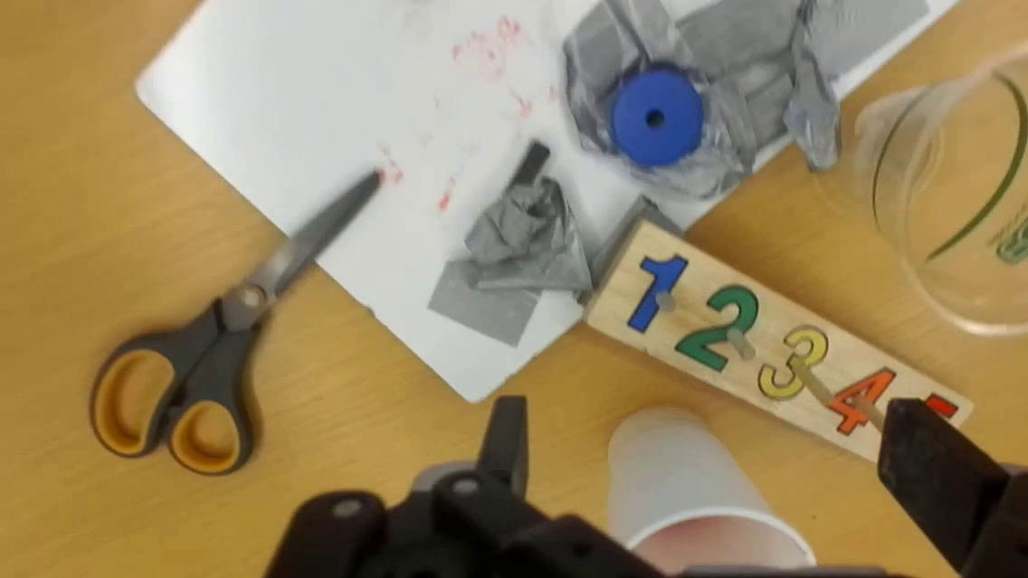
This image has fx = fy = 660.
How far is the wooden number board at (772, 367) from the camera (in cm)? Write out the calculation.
Actual size ~ 5.5 cm
Opposite edges: (752, 405), (806, 309)
Size in pixels = sqrt((806 - 752)**2 + (405 - 309)**2) = 110 px
Depth = focal length * actual size / size in pixels = 660 * 5.5 / 110 = 33.0 cm
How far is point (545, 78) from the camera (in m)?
0.283
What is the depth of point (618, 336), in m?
0.307
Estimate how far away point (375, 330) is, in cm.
32.6
